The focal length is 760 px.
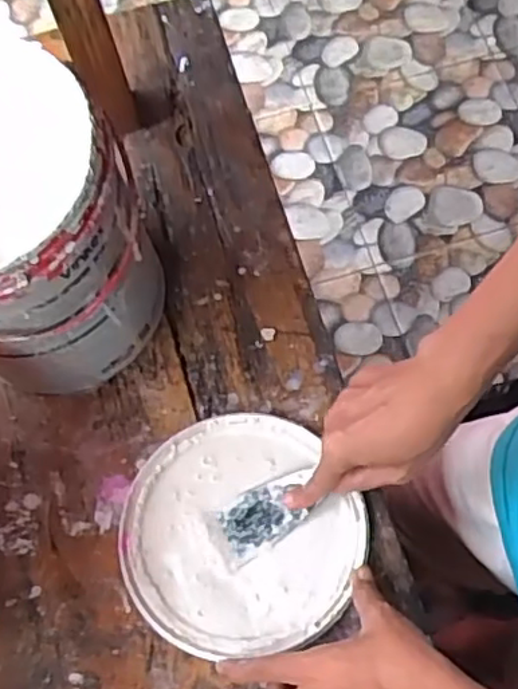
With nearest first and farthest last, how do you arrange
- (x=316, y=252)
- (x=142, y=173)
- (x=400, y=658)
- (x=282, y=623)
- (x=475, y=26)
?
(x=400, y=658)
(x=282, y=623)
(x=142, y=173)
(x=316, y=252)
(x=475, y=26)

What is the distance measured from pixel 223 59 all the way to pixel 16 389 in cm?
36.7

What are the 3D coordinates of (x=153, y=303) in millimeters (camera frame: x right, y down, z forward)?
(-84, -31, 619)

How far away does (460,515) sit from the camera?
0.619 m

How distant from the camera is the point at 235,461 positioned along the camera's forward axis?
0.574m

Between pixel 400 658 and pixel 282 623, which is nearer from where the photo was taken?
pixel 400 658

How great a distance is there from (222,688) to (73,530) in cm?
16.2

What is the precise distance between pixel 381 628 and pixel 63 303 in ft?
0.947

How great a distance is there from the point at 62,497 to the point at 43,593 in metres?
0.072

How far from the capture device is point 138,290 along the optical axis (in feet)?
2.000

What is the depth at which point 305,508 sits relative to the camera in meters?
0.547

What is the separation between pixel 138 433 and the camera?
1.954 feet

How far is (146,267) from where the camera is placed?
2.083 feet

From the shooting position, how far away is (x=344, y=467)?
494 mm

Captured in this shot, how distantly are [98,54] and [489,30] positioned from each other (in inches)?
51.50

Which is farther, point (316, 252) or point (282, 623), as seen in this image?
point (316, 252)

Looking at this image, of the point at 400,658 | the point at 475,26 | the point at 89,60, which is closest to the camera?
the point at 400,658

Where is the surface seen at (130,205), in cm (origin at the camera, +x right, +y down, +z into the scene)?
(-8.5, -9.1, 52.5)

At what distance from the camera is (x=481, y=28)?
168.9cm

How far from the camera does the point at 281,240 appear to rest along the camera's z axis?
0.653m

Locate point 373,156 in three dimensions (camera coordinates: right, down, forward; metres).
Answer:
(0.233, -0.375, 1.568)

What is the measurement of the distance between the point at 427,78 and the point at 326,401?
125.6 centimetres

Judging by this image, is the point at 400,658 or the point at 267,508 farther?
the point at 267,508
